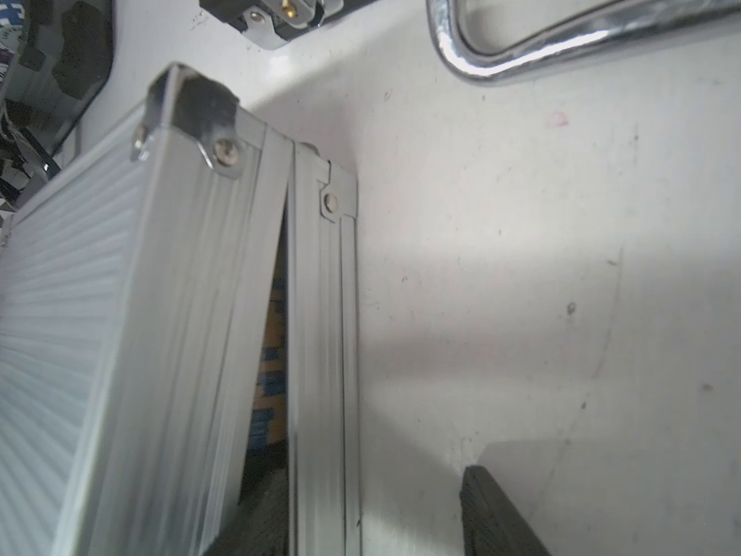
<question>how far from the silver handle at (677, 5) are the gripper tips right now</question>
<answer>Approximately 12.2 cm.</answer>
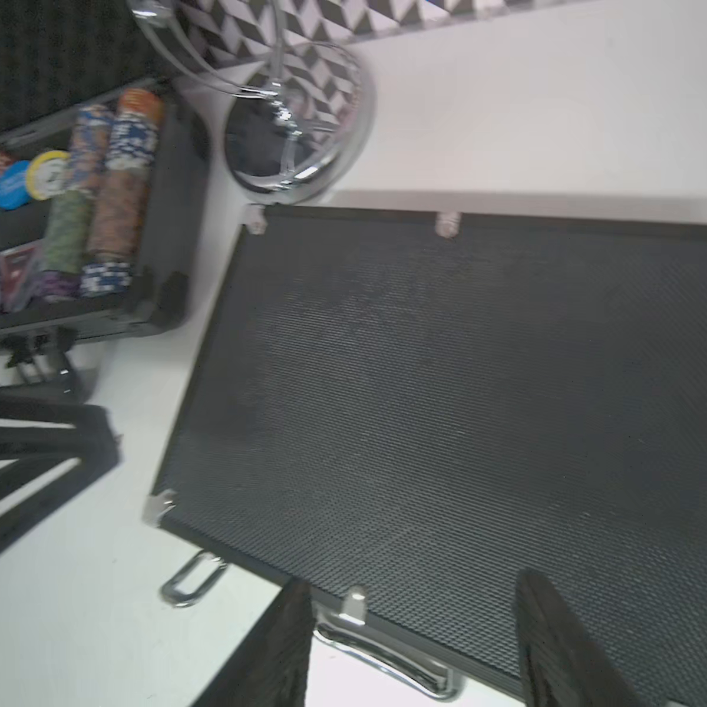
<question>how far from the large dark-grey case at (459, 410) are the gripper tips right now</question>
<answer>Approximately 12.8 cm.</answer>
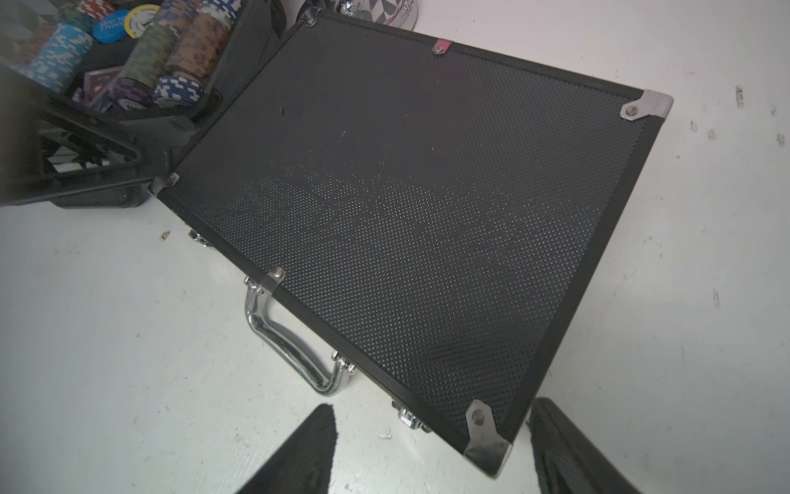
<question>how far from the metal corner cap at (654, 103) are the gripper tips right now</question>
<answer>Approximately 20.3 cm.</answer>
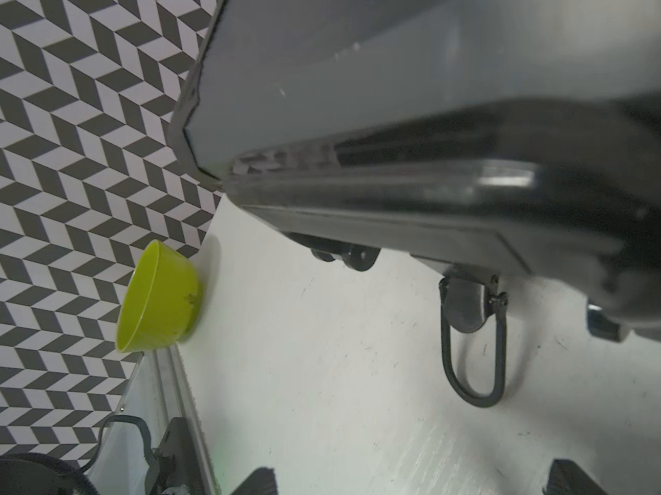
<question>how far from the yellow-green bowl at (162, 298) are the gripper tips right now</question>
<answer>Approximately 32.5 cm.</answer>
